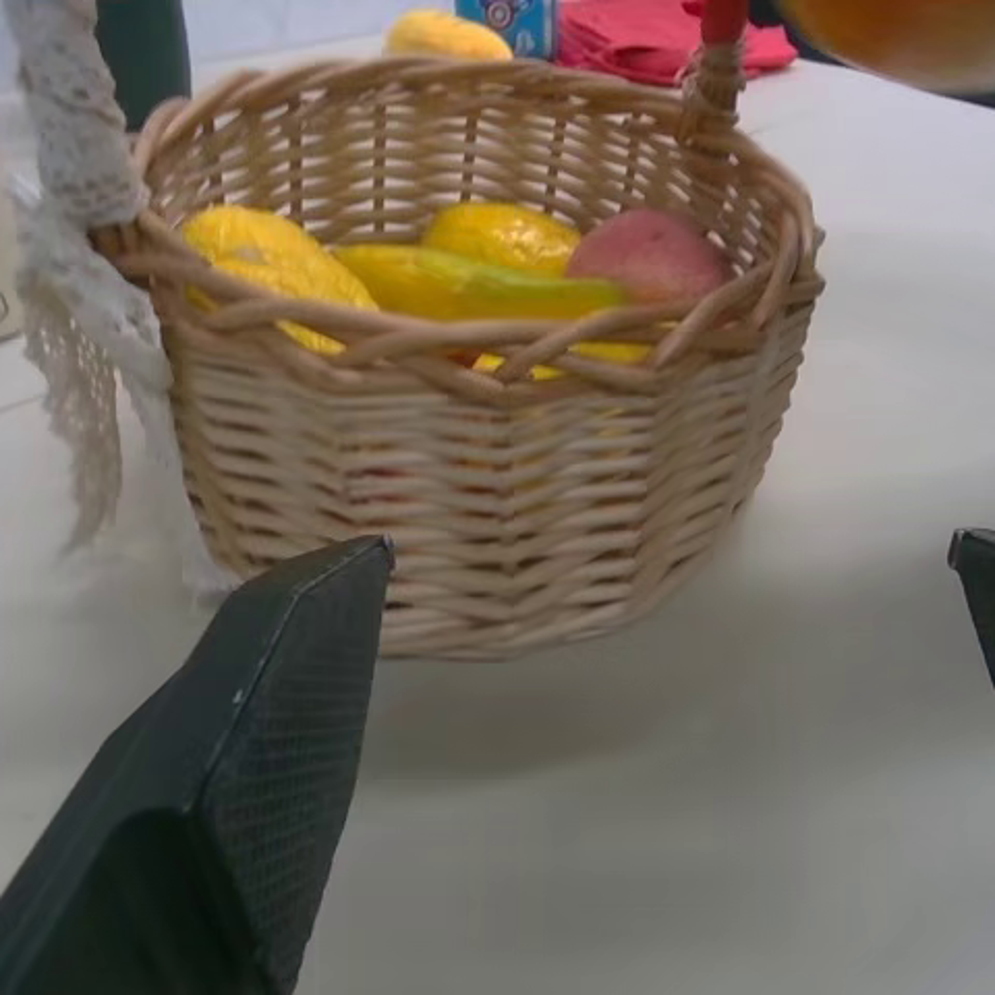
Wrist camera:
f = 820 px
How much is the width of the wicker basket at (546, 506)?
1: 70 cm 2: 150 cm 3: 15 cm 4: 32 cm
-> 3
What's the depth to the wicker basket at (546, 506)?
1: 9 cm 2: 18 cm 3: 37 cm
-> 2
